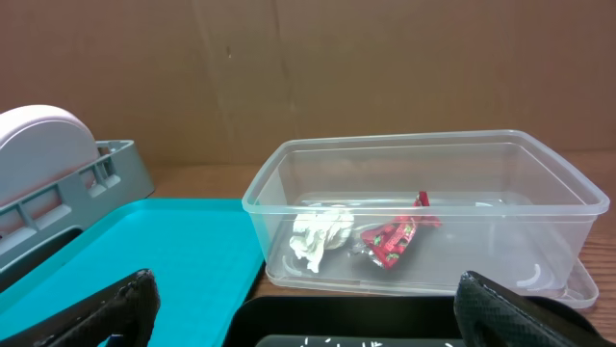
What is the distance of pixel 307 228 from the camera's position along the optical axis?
1.010 ft

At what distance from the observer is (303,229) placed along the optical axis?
0.311 m

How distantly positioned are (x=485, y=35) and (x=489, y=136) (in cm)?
20.4

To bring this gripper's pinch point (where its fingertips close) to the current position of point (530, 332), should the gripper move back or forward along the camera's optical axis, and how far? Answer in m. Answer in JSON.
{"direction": "back", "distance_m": 0.030}

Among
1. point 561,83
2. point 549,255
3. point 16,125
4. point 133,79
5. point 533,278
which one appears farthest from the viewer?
point 133,79

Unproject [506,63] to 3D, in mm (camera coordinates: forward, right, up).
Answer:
(505, 329, 178)

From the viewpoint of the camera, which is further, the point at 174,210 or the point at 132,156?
the point at 132,156

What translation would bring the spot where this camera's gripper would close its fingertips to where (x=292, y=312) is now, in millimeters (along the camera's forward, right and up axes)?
(184, -12, -91)

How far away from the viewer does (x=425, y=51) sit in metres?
0.518

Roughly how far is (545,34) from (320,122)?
15.08 inches

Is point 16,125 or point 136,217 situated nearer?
point 16,125

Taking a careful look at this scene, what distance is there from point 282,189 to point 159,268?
0.187 metres

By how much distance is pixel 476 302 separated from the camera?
0.084m

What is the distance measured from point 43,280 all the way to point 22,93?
0.547 meters

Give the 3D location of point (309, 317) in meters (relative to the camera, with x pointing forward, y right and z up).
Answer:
(0.278, 0.004, -0.130)

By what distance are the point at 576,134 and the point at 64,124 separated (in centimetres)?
81.6

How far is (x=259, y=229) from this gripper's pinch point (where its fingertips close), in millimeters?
230

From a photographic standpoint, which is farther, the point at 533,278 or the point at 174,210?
the point at 174,210

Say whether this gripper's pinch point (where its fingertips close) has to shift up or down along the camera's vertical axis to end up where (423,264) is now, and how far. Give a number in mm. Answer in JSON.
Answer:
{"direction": "down", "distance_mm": 55}

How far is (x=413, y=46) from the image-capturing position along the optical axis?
0.518 metres

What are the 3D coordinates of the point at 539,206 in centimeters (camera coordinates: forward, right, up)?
(24.4, 18.5, -2.7)

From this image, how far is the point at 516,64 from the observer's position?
504 mm

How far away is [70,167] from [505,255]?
567mm

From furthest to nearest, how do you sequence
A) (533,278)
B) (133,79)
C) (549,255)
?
(133,79) → (533,278) → (549,255)

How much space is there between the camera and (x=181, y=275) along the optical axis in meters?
0.380

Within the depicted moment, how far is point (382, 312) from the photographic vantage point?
26.6 centimetres

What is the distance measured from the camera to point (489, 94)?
53.2 centimetres
